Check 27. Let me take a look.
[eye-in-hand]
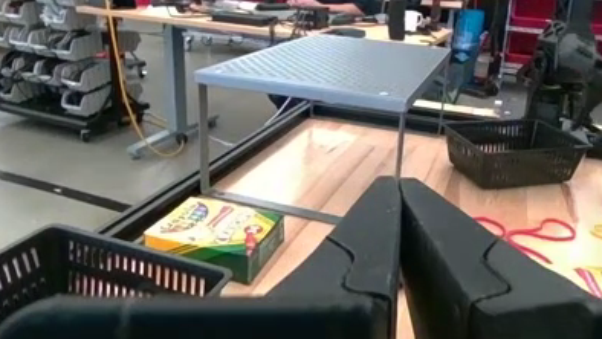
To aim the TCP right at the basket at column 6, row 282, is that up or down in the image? down
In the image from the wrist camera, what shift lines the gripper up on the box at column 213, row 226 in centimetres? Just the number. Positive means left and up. (13.1, -17.5)
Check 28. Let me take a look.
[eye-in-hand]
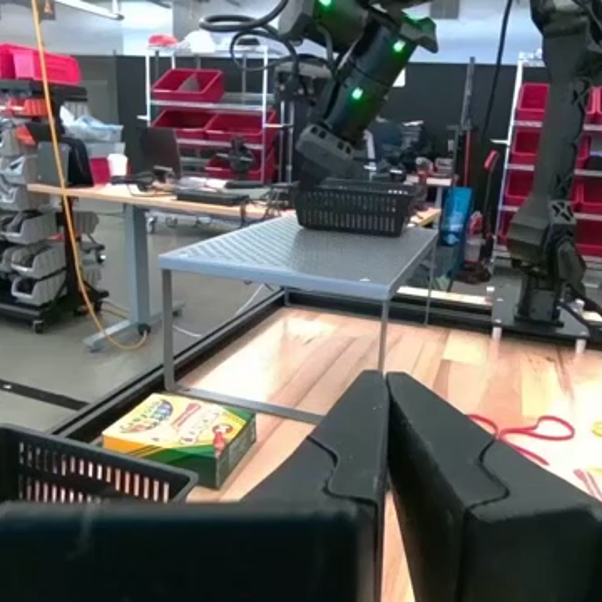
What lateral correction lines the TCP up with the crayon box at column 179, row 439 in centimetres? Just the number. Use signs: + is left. 12.8
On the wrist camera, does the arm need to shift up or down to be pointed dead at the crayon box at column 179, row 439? down
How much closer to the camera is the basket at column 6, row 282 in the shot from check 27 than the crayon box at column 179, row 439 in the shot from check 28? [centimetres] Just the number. 8.1
